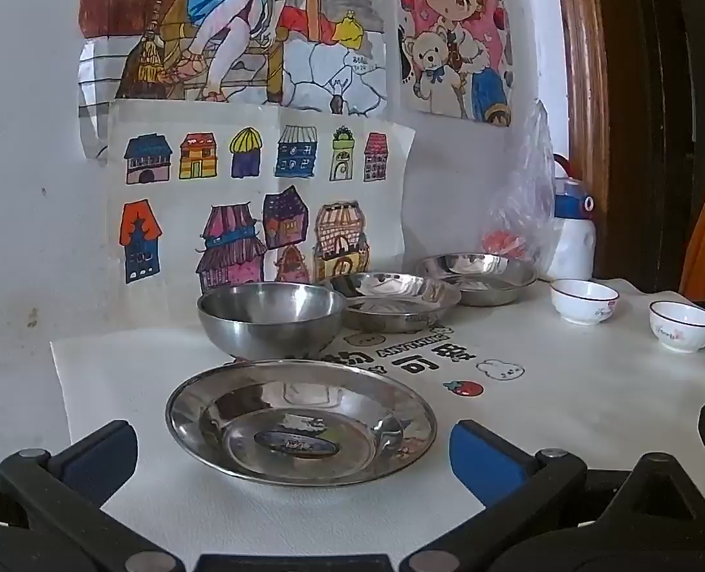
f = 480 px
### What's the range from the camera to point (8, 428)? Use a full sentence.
The range from the camera to point (8, 428) is 39.4 centimetres.

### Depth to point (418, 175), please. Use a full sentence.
Seen from the camera, point (418, 175) lies at a depth of 66.0 centimetres.

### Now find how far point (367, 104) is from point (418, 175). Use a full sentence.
In the real scene, point (418, 175) and point (367, 104) are separated by 12.9 centimetres, point to point.

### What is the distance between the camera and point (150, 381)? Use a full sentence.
Point (150, 381) appears at a camera distance of 35.9 centimetres.

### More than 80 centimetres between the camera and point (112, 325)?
no

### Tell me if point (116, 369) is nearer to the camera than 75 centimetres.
yes

